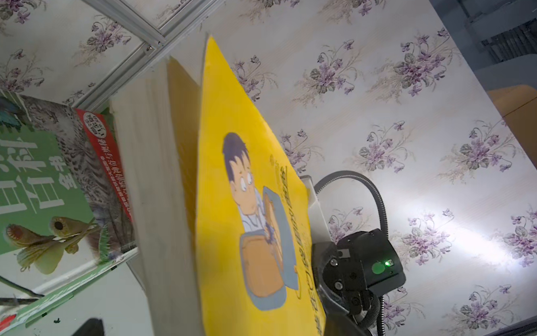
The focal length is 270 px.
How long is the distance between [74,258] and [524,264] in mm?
940

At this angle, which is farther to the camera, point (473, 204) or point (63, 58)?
point (473, 204)

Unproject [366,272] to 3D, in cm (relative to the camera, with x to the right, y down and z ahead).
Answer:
(12.5, 13.1, 39.0)

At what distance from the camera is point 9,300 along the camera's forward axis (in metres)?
0.137

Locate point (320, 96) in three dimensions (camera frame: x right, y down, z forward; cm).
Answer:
(12.1, -16.6, 71.6)

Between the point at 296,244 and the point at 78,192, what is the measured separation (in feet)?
0.681

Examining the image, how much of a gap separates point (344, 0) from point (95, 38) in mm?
571

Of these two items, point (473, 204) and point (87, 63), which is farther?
point (473, 204)

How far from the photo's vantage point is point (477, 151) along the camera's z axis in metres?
0.732

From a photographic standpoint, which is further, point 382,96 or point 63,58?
point 382,96

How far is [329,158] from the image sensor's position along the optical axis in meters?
0.735

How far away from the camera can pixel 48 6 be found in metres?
0.407

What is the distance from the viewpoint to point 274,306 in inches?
5.14

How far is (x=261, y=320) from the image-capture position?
11.4cm

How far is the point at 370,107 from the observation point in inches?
28.40

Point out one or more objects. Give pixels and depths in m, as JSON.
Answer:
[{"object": "green-and-red nature book", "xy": [3, 187], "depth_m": 0.169}]

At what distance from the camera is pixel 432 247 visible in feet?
2.484

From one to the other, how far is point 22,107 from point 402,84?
74.1cm
